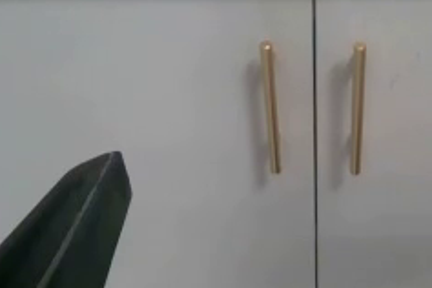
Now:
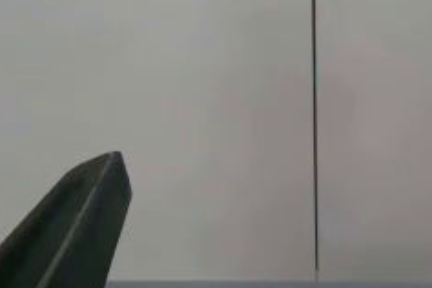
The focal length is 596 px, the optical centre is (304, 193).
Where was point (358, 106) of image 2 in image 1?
[349, 260]
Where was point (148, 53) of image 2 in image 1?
[186, 227]
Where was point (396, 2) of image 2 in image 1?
[378, 199]
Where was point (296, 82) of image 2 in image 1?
[301, 246]
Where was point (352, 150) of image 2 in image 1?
[345, 287]
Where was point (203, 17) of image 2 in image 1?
[230, 206]
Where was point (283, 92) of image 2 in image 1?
[291, 251]
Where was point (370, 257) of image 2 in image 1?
out of view
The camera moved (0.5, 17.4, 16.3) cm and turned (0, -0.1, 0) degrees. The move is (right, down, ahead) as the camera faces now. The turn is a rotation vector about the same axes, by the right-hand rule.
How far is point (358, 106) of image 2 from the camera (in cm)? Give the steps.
Match in image 1: (349, 260)
Lens distortion: small
Without the rotation = (349, 260) rotated by (0, 0.1, 0) degrees = (350, 260)
Parallax in y = 260 - 106 = 154 px
Pixels from centre = 260 - 193 = 67 px
Depth = (focal length × move down - pixels from centre × move ahead) / parallax = (596 × 17.4 - 67 × 16.3) / 154 = (10370.4 - 1092.1) / 154 = 9278.3 / 154 = 60.2 cm
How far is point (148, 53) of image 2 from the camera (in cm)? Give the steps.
Match in image 1: (186, 227)
Lens distortion: small
Without the rotation = (186, 227) rotated by (0, 0.1, 0) degrees = (187, 227)
Parallax in y = 227 - 53 = 174 px
Pixels from centre = 227 - 193 = 34 px
Depth = (focal length × move down - pixels from centre × move ahead) / parallax = (596 × 17.4 - 34 × 16.3) / 174 = (10370.4 - 554.2) / 174 = 9816.2 / 174 = 56.4 cm
